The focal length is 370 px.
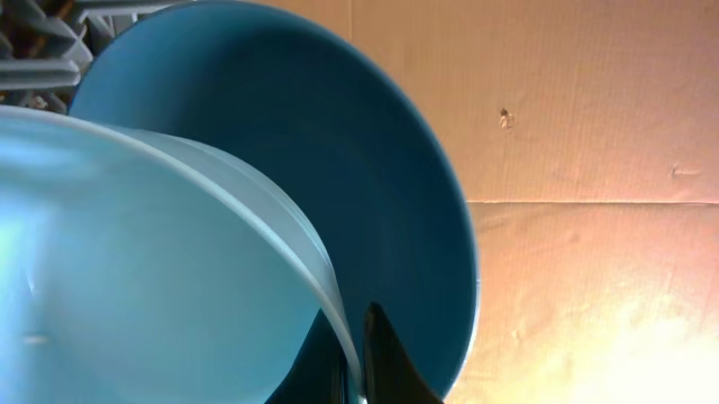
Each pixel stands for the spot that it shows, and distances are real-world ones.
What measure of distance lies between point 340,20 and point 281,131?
333 millimetres

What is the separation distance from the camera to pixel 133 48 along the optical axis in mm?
147

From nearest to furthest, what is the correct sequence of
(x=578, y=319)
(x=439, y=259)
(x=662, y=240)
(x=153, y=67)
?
(x=439, y=259) < (x=153, y=67) < (x=662, y=240) < (x=578, y=319)

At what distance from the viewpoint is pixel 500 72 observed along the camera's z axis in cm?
43.8

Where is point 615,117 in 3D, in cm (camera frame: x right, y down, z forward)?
(31.2, -10.0, 43.5)

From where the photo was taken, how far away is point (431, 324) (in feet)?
0.471

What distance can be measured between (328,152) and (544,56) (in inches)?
14.98

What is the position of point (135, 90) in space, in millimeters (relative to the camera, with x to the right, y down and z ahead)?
(-100, -50, 165)

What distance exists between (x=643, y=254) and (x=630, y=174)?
0.113 meters

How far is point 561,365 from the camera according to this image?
0.543 metres

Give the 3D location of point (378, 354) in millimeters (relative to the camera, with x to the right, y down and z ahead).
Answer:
(4, 30, 71)

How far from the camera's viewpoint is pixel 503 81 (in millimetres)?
441

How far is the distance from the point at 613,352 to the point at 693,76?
0.380 metres

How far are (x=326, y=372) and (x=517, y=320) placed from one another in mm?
544

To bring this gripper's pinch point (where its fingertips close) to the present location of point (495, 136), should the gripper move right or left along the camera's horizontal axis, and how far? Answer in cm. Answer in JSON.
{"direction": "right", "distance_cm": 17.7}

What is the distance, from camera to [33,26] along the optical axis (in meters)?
0.207

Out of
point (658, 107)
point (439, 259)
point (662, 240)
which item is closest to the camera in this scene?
point (439, 259)

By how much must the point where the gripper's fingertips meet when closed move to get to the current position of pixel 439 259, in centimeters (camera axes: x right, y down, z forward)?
(3.2, -1.2, 4.2)

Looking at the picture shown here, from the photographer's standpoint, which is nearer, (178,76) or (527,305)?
(178,76)

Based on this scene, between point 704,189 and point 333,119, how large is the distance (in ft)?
1.723

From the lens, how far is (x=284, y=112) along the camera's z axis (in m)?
0.168

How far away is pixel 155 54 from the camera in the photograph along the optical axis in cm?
15.2

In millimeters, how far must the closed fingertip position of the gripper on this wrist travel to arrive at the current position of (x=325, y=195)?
91

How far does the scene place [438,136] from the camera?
47.1 cm

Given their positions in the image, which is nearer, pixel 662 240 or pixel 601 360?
pixel 662 240

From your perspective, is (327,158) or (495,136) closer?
(327,158)

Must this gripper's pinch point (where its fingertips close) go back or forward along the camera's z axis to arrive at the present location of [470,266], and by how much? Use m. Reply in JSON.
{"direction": "forward", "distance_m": 0.028}
